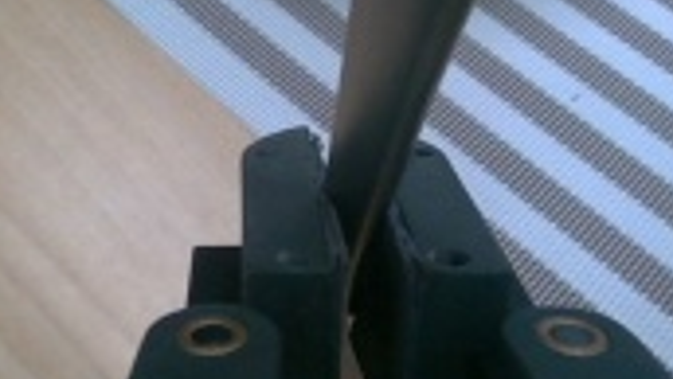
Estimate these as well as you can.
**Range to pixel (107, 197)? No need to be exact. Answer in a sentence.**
The z-distance from the camera to pixel (107, 197) is 21cm.

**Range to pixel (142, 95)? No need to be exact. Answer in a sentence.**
The z-distance from the camera to pixel (142, 95) is 23cm.

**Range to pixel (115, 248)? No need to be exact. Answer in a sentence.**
The z-distance from the camera to pixel (115, 248) is 21cm.

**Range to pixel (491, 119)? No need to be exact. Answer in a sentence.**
The z-distance from the camera to pixel (491, 119) is 24cm.

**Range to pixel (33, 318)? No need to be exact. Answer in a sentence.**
The z-distance from the camera to pixel (33, 318) is 20cm.

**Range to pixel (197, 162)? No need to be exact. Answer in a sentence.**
The z-distance from the camera to pixel (197, 162) is 22cm.

